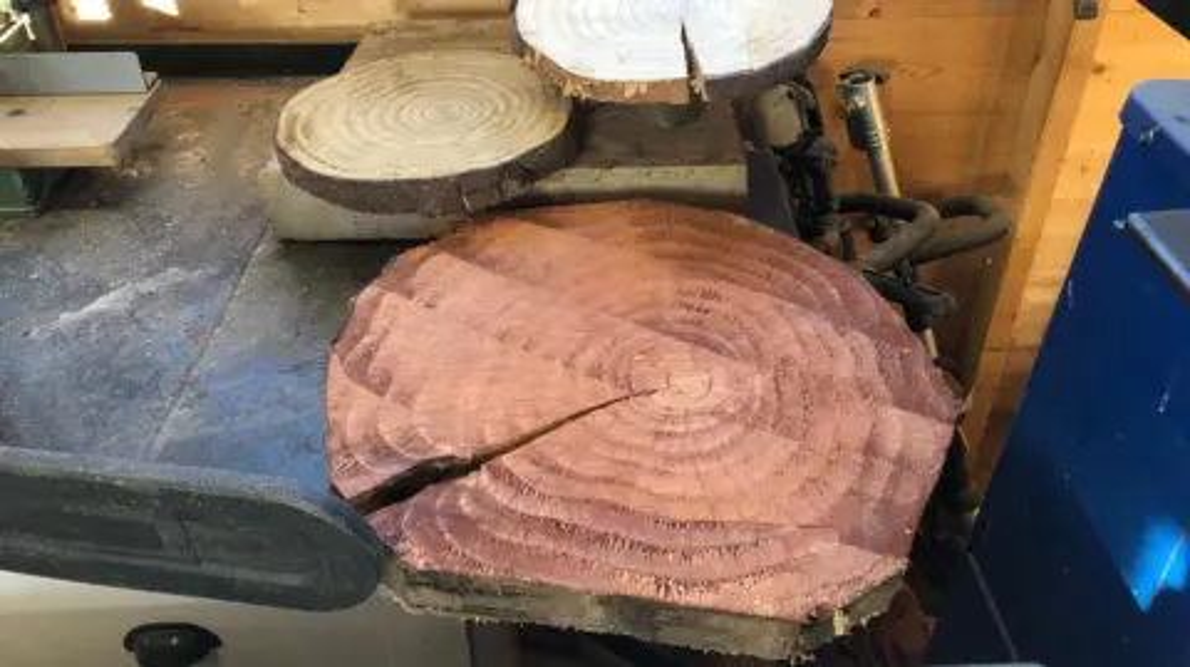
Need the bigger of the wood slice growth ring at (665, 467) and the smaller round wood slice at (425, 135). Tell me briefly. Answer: The wood slice growth ring.
